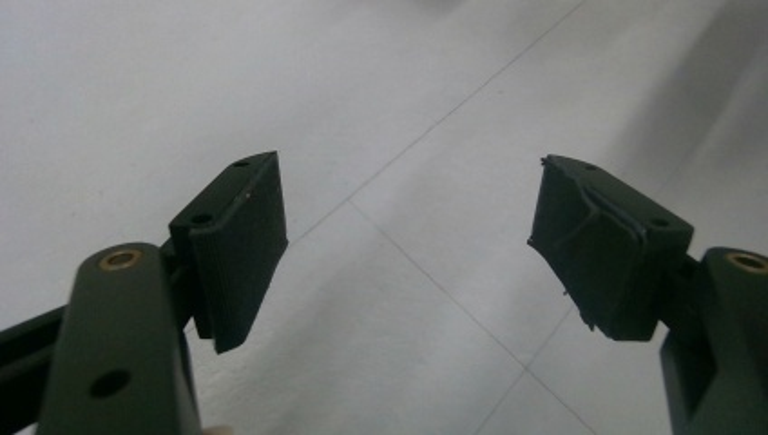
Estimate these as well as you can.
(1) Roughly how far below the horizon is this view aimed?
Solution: 66°
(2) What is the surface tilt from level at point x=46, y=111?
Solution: 0°
